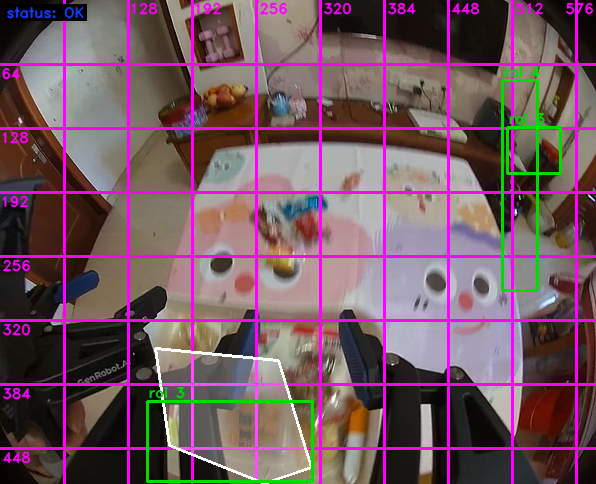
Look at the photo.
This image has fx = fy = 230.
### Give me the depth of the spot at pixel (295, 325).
About 291 millimeters.

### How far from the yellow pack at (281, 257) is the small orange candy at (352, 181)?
About 207 millimeters.

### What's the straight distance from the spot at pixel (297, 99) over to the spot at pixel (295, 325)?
About 1251 millimeters.

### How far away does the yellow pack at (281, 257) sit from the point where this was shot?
About 343 millimeters.

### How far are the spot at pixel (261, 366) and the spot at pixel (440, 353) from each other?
About 261 millimeters.

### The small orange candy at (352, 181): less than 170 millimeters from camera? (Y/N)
N.

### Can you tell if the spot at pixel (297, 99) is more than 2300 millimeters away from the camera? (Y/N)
N.

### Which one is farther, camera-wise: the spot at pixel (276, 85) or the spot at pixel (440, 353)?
The spot at pixel (276, 85).

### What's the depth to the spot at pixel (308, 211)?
About 382 millimeters.

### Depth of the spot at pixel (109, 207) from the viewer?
About 1436 millimeters.

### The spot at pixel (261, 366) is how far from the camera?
About 281 millimeters.

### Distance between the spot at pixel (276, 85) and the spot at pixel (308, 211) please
About 1241 millimeters.

